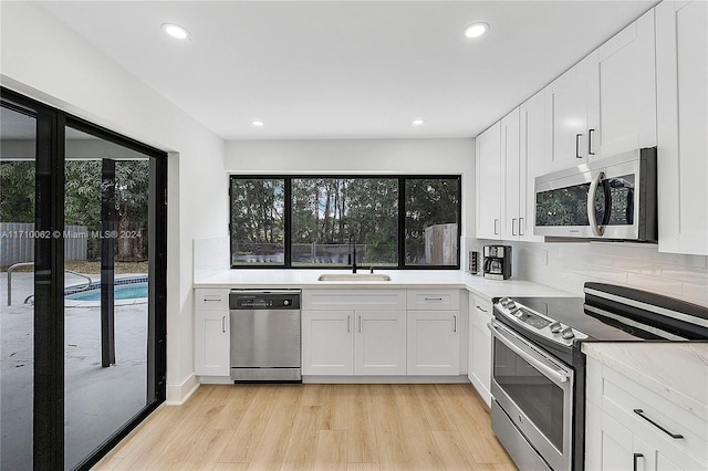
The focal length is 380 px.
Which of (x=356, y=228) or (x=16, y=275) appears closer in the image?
(x=16, y=275)

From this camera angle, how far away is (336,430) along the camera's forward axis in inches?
102

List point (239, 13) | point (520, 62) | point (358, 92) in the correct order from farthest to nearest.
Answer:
1. point (358, 92)
2. point (520, 62)
3. point (239, 13)

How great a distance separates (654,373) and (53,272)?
2551mm

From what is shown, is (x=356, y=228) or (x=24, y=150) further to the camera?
(x=356, y=228)

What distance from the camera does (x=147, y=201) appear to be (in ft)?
9.30

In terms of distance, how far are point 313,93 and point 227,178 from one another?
190 centimetres

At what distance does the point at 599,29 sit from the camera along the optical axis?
1.81m

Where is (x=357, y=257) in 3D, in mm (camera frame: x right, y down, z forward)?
(43, 239, 4227)

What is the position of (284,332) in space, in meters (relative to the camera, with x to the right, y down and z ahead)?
(-0.59, 0.83, 3.28)

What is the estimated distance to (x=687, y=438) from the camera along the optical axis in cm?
110

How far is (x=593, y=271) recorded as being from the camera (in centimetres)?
253

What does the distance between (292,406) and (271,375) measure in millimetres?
441

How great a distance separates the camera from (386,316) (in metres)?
3.30

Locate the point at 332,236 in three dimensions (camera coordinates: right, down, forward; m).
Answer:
(-0.24, 0.01, 4.25)

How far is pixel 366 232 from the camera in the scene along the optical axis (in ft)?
13.9

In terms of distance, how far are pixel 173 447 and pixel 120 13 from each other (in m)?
2.43

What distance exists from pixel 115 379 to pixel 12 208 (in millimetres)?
1316

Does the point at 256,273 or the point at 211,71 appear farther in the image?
the point at 256,273

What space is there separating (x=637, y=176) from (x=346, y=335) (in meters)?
2.39

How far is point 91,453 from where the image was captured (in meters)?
2.23

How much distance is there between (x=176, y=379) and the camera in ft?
9.88

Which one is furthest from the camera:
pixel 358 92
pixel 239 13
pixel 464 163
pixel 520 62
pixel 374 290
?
pixel 464 163
